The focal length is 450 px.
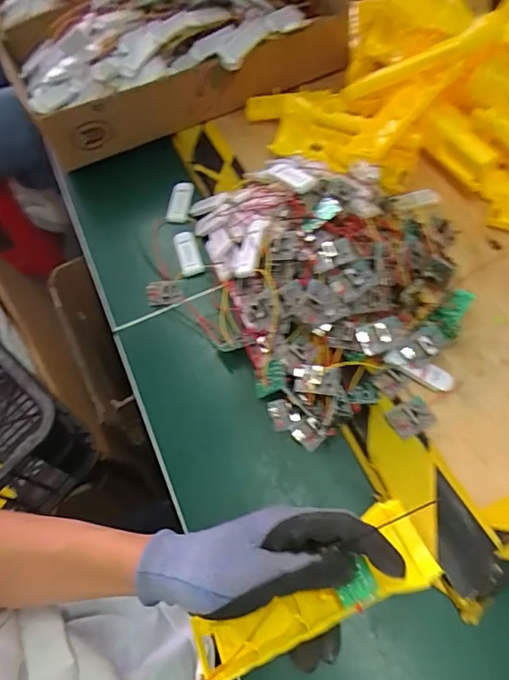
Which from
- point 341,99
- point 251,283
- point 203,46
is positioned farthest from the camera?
point 341,99

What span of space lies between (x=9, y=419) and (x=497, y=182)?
688 millimetres

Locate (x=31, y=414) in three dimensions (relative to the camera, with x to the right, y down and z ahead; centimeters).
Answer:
(-31.8, 10.6, 64.3)

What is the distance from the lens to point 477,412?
1.220 feet

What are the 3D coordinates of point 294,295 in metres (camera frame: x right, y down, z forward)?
(0.035, -0.039, 0.395)

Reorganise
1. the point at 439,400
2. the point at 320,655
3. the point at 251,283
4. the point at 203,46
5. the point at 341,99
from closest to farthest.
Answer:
the point at 320,655 < the point at 439,400 < the point at 251,283 < the point at 203,46 < the point at 341,99

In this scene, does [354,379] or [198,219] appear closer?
[354,379]

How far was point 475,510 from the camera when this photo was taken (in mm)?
337

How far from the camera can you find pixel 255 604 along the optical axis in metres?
0.27

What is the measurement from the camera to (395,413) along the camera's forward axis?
0.37 meters

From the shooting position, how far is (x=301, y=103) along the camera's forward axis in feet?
1.67

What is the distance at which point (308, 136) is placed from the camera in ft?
1.69

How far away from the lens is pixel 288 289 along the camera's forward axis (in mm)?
397

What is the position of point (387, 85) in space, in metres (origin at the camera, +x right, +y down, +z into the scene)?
(0.144, -0.274, 0.487)

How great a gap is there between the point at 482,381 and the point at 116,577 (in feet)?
1.07

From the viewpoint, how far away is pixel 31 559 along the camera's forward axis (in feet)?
1.11

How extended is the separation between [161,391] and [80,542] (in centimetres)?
14.6

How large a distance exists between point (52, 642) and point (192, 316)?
0.30 meters

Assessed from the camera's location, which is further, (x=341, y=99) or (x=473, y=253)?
(x=341, y=99)

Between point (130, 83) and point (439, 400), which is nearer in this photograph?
point (439, 400)

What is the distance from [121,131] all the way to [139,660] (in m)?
0.55

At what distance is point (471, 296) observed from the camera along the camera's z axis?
1.309 ft

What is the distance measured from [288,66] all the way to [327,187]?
0.23 metres
